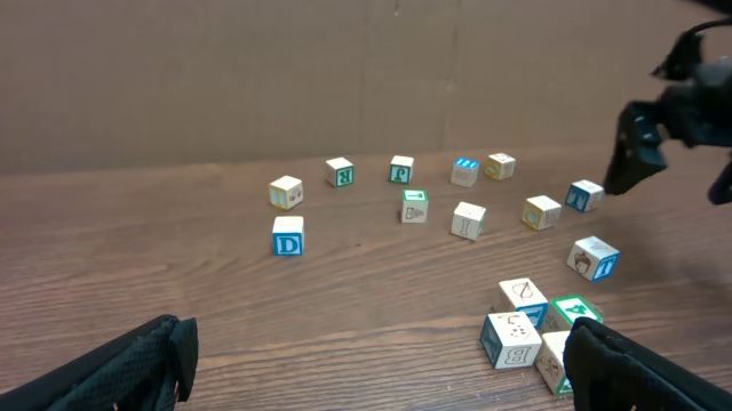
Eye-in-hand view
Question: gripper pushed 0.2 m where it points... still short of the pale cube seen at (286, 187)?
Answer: Yes.

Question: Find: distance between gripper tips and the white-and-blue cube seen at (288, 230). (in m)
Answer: Roughly 0.294 m.

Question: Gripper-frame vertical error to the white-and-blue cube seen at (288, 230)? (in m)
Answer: Down 0.115 m.

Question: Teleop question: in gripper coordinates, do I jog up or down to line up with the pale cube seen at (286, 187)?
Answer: Down.

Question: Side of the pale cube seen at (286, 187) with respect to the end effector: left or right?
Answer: Left.

